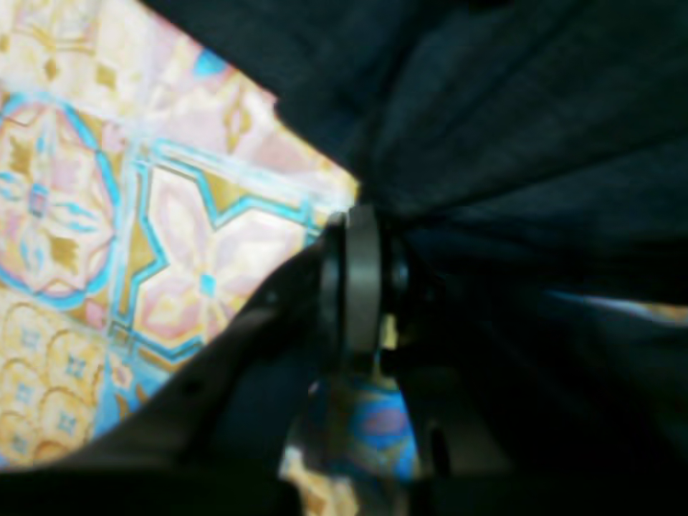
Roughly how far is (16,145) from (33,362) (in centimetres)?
8.9

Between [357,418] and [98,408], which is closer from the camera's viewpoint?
[357,418]

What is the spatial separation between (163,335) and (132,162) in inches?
2.24

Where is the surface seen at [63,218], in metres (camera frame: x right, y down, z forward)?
(-0.100, -0.014, 0.144)

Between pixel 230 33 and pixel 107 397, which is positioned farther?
pixel 107 397

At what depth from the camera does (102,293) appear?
14.2cm

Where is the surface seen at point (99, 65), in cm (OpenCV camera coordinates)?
(-7.5, -6.0, 12.4)

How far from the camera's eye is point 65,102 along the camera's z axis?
133 mm

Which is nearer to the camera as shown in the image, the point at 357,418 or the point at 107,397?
the point at 357,418

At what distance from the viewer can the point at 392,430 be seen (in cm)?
10.7

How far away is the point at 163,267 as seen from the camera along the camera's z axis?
0.129 metres

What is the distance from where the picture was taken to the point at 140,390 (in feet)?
0.470

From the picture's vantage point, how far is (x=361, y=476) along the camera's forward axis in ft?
0.369

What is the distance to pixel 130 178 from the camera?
0.127 metres

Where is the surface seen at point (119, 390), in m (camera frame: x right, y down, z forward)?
(-0.084, 0.050, 0.148)

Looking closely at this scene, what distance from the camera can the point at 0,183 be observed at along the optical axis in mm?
155

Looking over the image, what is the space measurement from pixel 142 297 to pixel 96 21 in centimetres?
8.7

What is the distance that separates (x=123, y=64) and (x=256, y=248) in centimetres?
6.9

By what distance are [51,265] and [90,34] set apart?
0.084 meters

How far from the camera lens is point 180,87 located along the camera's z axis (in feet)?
0.374
